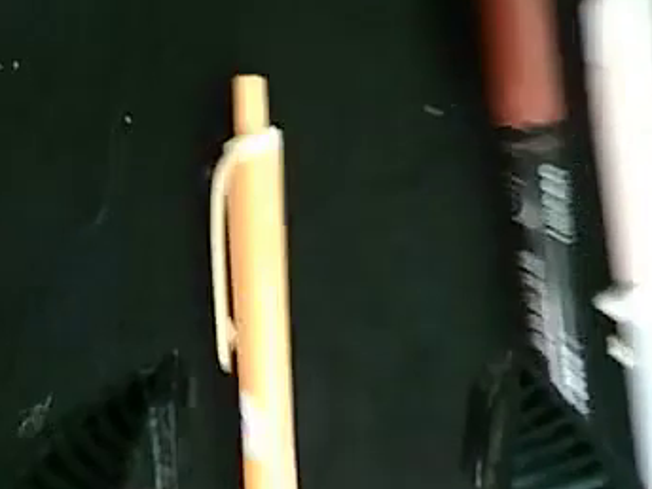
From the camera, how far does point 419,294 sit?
0.179 metres

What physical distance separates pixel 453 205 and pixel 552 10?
0.136 ft

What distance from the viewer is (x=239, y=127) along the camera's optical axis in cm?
15.9

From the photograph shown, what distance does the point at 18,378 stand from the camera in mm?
163

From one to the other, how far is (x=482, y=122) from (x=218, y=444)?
0.084 m

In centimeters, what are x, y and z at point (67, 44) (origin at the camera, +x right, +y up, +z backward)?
(-4.7, 3.6, -15.2)

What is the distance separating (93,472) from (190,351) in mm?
69

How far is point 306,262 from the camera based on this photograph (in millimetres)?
172

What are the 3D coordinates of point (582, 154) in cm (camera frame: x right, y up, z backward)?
(5.2, 1.8, -18.2)

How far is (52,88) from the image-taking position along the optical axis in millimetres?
153

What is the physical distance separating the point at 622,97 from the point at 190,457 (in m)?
0.113

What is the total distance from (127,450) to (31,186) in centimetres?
6.8

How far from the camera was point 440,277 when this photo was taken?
0.588 ft

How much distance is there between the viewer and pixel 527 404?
0.117 m

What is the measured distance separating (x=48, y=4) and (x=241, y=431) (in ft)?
0.301

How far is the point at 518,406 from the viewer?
0.382 ft

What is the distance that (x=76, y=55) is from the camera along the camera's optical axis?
153 millimetres

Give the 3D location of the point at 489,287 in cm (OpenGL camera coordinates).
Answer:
(3.4, -0.9, -18.3)

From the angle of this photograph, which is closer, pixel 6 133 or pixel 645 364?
pixel 6 133
